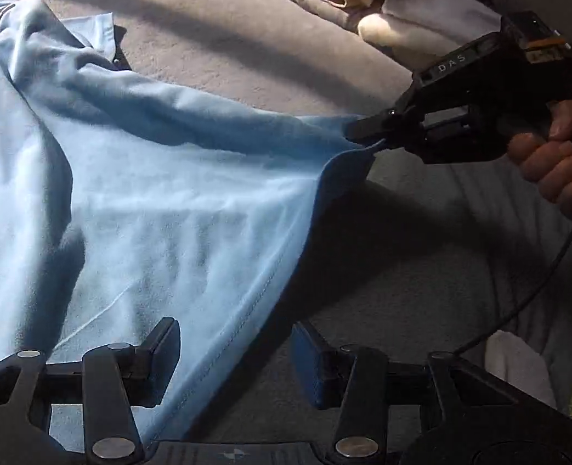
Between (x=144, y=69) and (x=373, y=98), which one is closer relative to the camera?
(x=144, y=69)

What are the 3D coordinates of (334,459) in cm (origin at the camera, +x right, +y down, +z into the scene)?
(0.9, 3.8, 6.2)

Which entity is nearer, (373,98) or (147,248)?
(147,248)

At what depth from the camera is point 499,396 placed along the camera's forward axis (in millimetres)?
80

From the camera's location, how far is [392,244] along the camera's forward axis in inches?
11.75

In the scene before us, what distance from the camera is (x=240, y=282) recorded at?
9.19 inches

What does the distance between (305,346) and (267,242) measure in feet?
0.453

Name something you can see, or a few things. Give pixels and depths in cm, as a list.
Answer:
- light blue T-shirt (25, 178): 21.6 cm

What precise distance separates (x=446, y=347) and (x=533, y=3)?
5.256 feet

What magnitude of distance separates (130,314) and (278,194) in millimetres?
133

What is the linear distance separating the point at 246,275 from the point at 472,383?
16.6 cm

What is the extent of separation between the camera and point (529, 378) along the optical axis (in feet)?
0.865

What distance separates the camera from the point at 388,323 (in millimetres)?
256

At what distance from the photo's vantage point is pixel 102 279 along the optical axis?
201mm

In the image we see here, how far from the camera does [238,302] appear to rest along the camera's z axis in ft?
0.741

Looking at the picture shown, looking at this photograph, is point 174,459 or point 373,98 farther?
point 373,98

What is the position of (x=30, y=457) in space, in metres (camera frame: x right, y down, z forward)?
(-0.041, 0.038, 0.051)

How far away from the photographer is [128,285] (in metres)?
0.204
